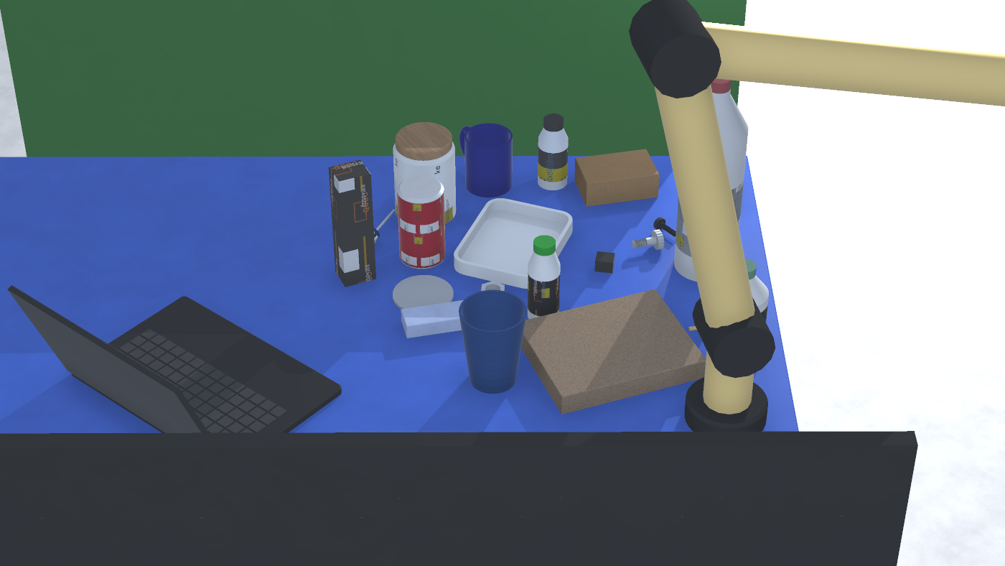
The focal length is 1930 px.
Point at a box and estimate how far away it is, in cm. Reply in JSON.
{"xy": [616, 177], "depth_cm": 285.6}
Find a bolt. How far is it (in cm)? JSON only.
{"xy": [650, 240], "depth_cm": 277.2}
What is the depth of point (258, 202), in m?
2.88
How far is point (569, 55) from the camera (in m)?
3.12
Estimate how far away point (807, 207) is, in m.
4.26
